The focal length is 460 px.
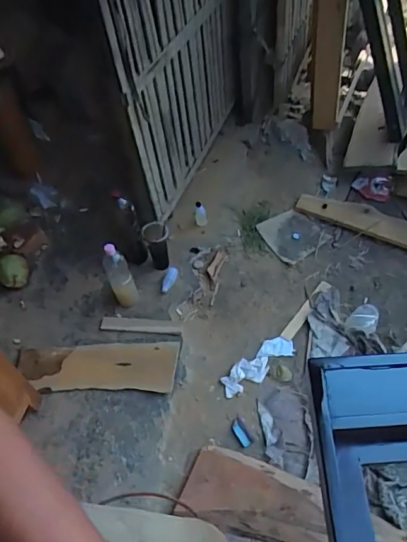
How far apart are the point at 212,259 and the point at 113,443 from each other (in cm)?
75.2

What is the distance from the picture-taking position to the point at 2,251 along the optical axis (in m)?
1.750

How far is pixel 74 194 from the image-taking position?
6.462 feet

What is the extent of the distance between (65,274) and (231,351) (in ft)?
2.211

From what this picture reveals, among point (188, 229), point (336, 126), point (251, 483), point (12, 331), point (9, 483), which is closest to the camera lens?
point (9, 483)

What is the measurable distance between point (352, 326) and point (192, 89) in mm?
1049

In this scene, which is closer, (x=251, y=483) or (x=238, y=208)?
(x=251, y=483)

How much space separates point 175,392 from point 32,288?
0.652m

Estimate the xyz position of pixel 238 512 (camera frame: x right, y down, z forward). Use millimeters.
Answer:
(97, 673, 1208)

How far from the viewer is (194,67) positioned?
5.914 ft

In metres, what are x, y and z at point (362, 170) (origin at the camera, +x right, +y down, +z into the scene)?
(0.664, -0.410, 1.949)

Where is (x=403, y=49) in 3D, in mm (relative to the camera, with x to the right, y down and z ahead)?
(1008, -1095, 2415)

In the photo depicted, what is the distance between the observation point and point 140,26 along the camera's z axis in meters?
1.442

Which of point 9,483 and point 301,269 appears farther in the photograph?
point 301,269

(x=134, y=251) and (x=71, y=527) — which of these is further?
(x=134, y=251)

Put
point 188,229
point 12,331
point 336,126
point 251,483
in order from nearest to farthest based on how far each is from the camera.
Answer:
point 251,483
point 12,331
point 188,229
point 336,126

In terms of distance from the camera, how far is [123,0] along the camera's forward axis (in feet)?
4.471

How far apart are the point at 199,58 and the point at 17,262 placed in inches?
38.67

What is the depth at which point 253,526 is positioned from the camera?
1.202 m

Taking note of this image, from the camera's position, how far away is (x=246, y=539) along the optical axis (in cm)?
119.4

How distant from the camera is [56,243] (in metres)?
1.820

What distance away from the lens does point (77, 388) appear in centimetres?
144.2

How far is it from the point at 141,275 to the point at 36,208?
22.32 inches
